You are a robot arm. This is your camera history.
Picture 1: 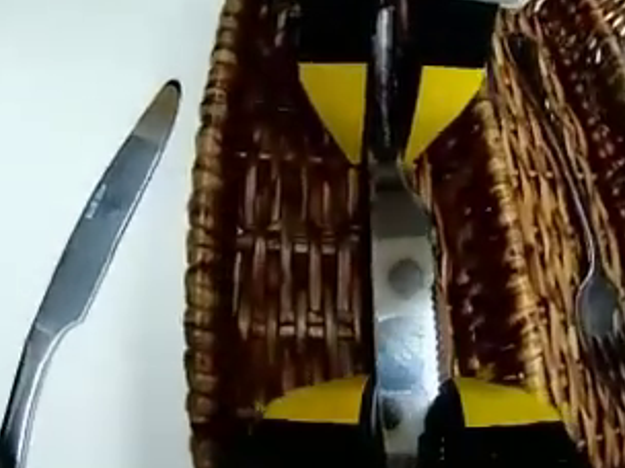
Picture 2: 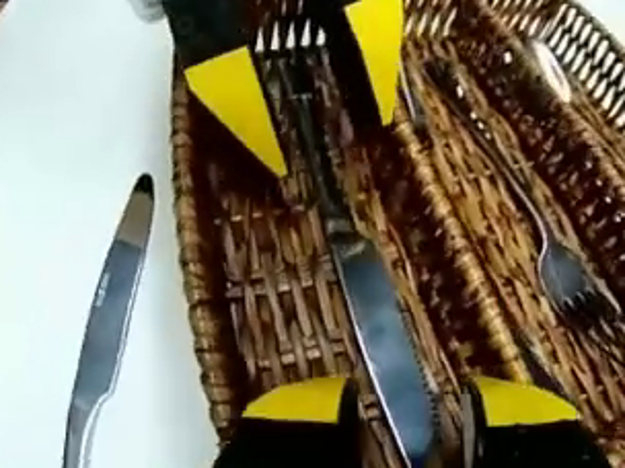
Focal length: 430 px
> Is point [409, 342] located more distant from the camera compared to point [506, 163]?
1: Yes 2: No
2
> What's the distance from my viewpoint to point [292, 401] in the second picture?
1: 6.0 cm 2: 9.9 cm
2
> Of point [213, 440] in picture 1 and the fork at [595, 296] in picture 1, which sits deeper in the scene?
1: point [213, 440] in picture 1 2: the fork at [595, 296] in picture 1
2
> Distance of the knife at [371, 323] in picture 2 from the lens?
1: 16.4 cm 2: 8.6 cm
1
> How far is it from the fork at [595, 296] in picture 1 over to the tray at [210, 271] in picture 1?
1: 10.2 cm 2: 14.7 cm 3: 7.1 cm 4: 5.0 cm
2
